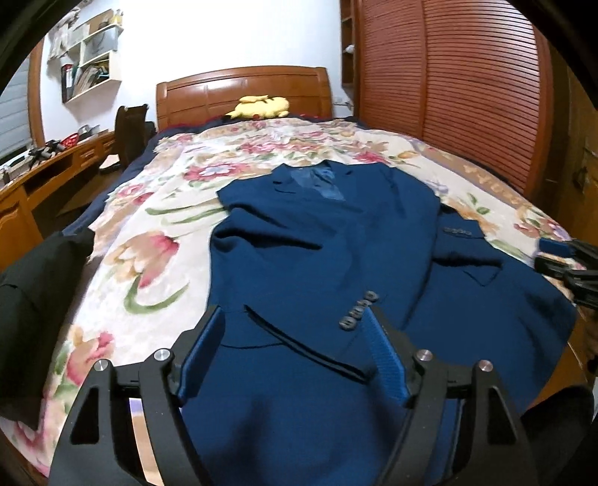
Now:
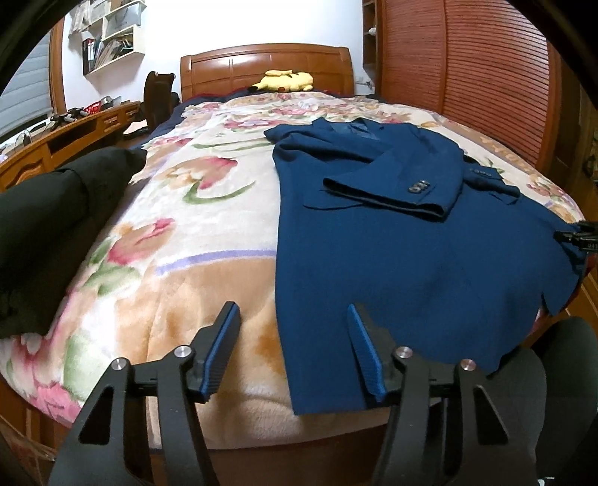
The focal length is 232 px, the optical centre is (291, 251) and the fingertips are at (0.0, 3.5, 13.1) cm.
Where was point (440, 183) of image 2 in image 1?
[395, 288]
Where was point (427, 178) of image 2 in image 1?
[380, 281]
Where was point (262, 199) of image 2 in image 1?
[189, 315]
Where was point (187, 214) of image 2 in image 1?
[123, 331]
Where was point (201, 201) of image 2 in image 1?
[138, 309]
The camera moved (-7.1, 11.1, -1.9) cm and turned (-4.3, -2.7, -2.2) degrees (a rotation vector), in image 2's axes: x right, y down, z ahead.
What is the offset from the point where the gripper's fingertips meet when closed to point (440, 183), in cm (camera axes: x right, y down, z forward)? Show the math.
In image 1: (395, 288)
Lens distortion: too large to triangulate
Depth ≈ 23.7 cm
Right of the camera ≈ 18.7 cm
Down from the camera ≈ -8.5 cm
From the fingertips = (right, down, depth) - fingertips = (18.7, -8.5, 23.7) - (0.0, 3.5, 13.1) = (18.7, -12.0, 10.6) cm
Between the fingers? no
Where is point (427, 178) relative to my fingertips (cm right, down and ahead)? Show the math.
In image 1: (380, 281)
Lens distortion: too large to triangulate
Depth ≈ 24.7 cm
Right of the camera ≈ 17.4 cm
Down from the camera ≈ -9.3 cm
From the fingertips = (right, down, depth) - fingertips = (17.4, -9.3, 24.7) - (0.0, 3.5, 13.1) = (17.4, -12.8, 11.6) cm
Between the fingers? no
